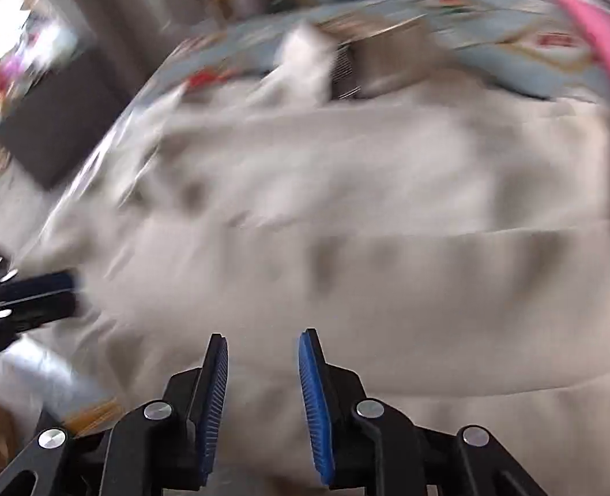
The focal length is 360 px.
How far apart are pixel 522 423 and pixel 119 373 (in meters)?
0.229

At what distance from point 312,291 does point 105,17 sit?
5.734ft

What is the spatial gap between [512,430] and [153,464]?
0.519 feet

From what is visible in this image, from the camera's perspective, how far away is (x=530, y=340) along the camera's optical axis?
148 mm

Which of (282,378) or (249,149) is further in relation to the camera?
(249,149)

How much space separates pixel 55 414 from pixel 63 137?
1.420 metres

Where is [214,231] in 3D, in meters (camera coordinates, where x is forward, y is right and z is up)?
(0.209, -0.054, 0.010)

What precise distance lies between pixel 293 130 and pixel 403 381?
208mm

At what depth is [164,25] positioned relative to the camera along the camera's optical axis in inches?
49.07

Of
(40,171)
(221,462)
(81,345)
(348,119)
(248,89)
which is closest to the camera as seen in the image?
(221,462)

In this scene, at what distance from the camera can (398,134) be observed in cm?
25.2

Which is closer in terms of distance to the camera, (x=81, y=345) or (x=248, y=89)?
(x=81, y=345)

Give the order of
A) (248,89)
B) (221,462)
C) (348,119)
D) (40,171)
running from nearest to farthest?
1. (221,462)
2. (348,119)
3. (248,89)
4. (40,171)

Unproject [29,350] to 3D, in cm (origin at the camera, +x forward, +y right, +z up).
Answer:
(22.1, -22.6, -8.5)

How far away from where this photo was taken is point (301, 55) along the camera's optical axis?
310 mm

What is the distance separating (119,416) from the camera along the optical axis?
0.180 meters

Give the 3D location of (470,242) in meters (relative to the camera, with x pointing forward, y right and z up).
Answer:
(0.168, 0.085, 0.003)

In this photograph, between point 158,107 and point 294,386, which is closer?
point 294,386

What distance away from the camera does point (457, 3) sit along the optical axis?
17.37 inches

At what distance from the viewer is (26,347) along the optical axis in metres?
0.222

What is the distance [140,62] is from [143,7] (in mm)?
317

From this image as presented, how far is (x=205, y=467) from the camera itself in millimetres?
66

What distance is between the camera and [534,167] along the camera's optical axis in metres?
0.210
